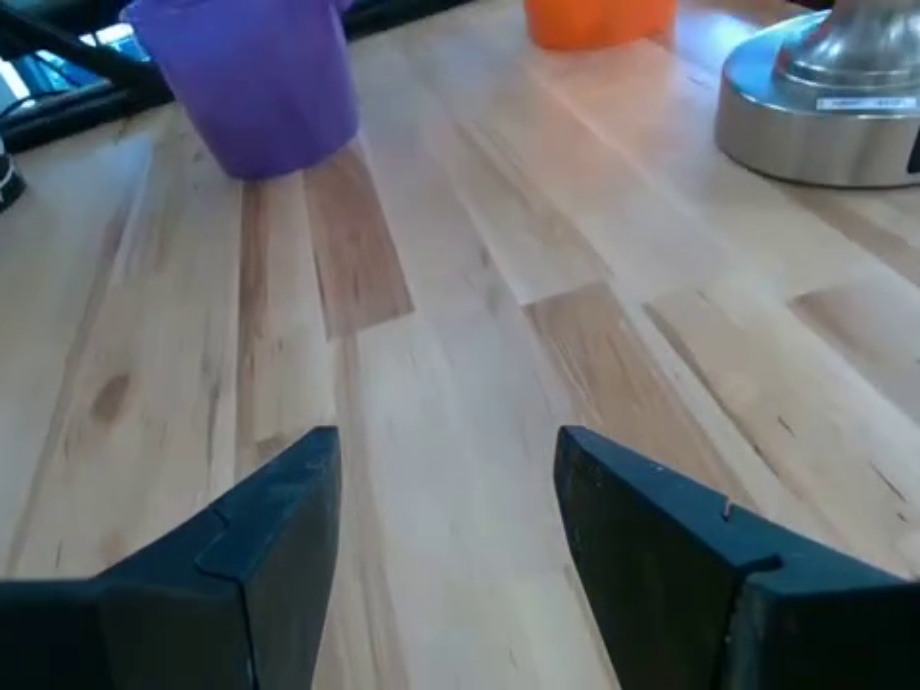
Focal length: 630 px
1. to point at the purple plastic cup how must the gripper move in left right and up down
10.3 cm to the left, then 8.9 cm up
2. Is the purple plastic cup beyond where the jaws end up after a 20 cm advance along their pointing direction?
Yes
